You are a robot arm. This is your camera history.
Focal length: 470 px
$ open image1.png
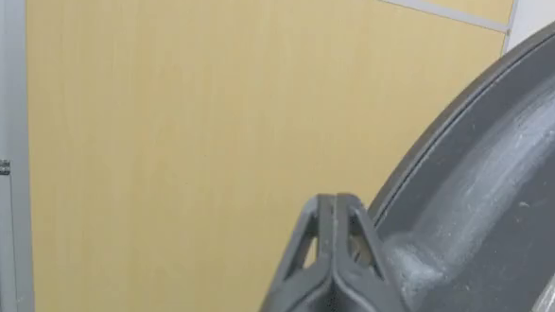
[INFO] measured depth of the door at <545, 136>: 20 cm
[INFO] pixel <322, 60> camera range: 79 cm
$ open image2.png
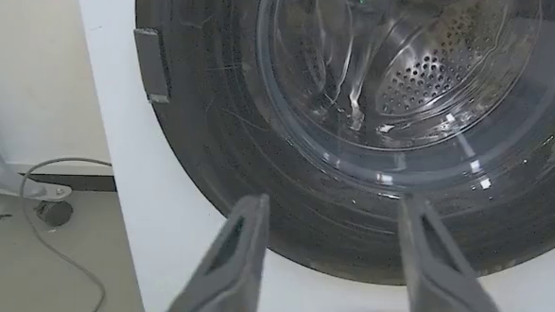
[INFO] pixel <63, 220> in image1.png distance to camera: 62 cm
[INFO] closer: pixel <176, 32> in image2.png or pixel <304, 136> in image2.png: pixel <176, 32> in image2.png
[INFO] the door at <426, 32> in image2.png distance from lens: 47 cm
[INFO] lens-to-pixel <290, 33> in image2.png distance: 46 cm
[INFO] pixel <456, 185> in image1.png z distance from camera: 21 cm
